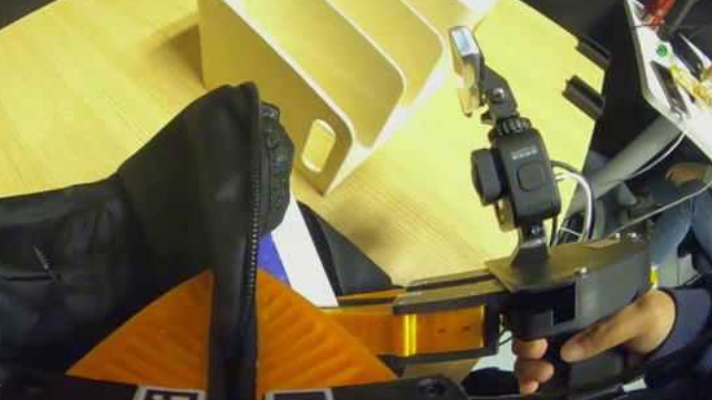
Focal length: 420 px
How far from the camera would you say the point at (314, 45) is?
Approximately 39.5 centimetres
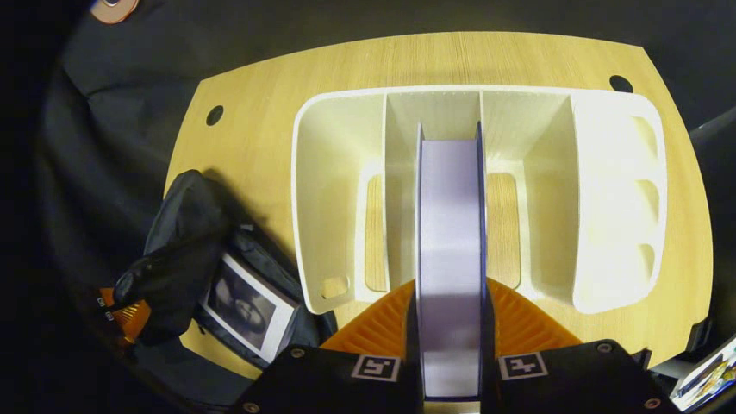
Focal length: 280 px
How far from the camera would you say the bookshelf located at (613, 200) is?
Approximately 16.1 centimetres
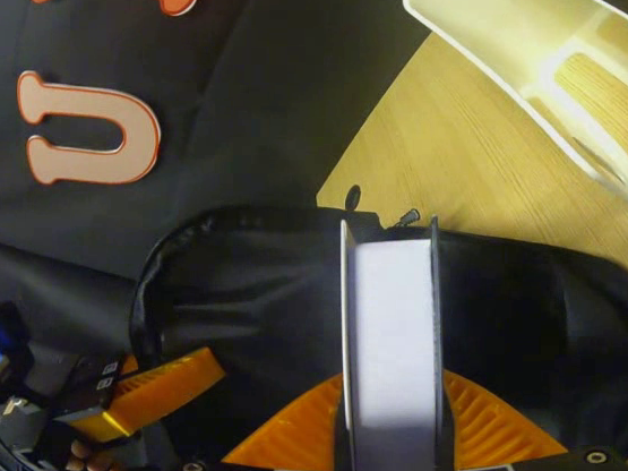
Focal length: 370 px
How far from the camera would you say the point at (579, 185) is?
Approximately 24.7 centimetres
